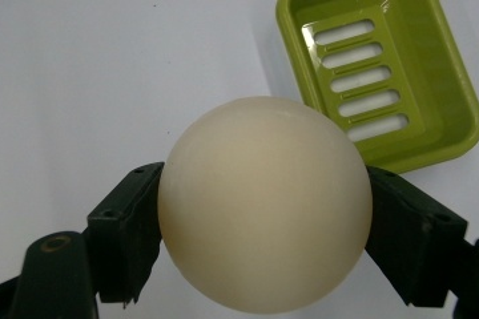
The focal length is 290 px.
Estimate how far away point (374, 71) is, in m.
0.197
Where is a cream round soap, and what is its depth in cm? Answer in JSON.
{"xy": [265, 201], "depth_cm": 7.3}
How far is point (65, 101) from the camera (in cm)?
20.8
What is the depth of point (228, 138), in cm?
7.5
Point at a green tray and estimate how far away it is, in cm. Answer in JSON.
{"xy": [381, 75], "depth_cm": 19.6}
